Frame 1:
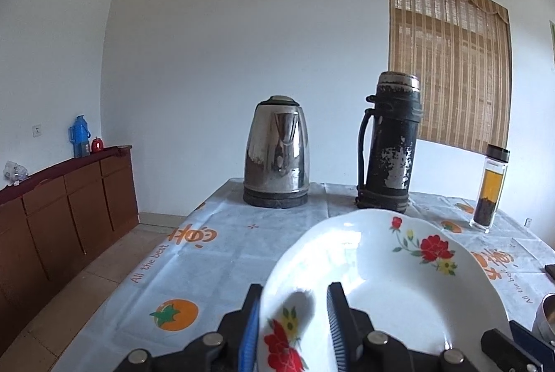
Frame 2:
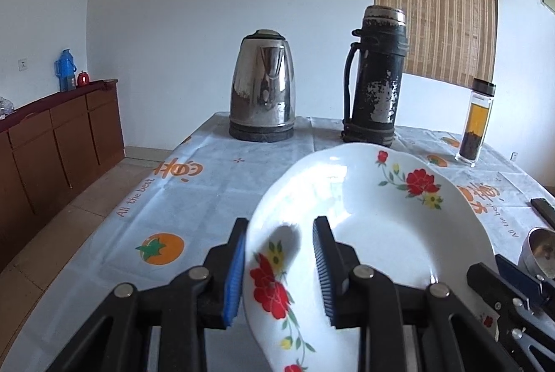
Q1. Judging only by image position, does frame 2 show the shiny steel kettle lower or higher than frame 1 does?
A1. Higher

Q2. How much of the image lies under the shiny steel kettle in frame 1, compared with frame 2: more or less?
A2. Less

